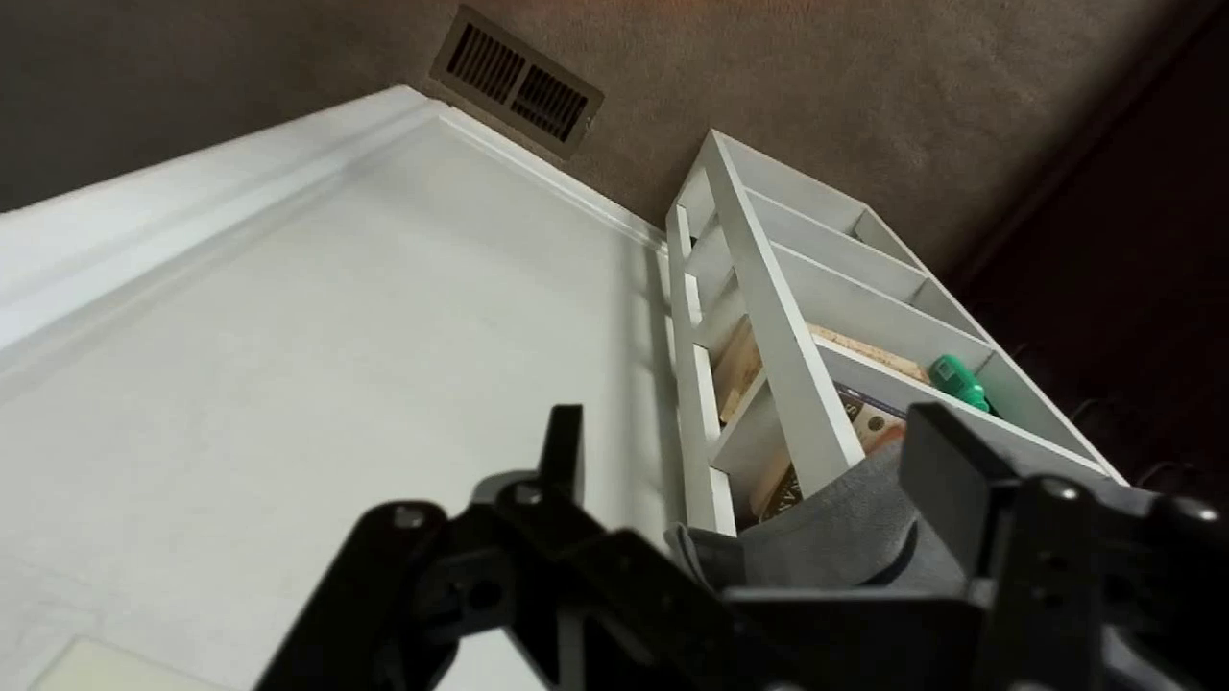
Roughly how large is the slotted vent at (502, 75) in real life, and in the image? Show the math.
Real size ≈ 28.6 cm
Edges: (445, 39), (586, 129)
Size in pixels = sqrt((586 - 445)^2 + (129 - 39)^2) = 167 px
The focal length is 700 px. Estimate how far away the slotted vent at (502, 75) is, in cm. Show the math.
Distance = focal length * real size / size in pixels = 700 * 28.6 / 167 = 119.9 cm
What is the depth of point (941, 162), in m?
1.302
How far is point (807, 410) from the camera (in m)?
0.485
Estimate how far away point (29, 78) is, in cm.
127.0
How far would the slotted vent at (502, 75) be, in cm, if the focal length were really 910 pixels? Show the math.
Distance = focal length * real size / size in pixels = 910 * 28.6 / 167 = 155.8 cm
